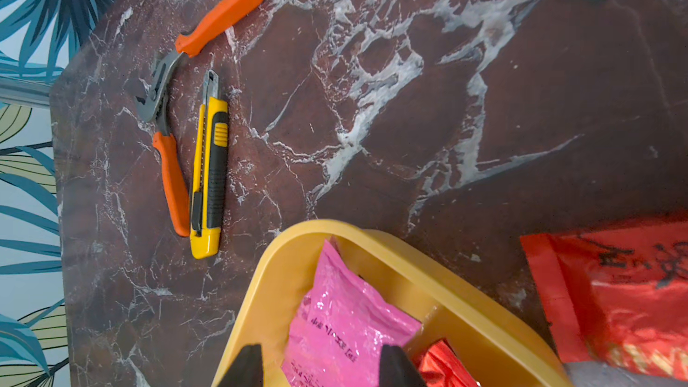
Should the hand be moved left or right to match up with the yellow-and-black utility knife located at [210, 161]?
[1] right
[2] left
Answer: 2
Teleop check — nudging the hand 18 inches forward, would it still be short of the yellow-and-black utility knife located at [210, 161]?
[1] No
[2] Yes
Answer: 1
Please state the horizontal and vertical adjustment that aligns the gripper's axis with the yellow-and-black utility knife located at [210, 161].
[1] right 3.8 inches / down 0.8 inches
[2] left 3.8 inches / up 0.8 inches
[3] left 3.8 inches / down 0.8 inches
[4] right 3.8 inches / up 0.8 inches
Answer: 3
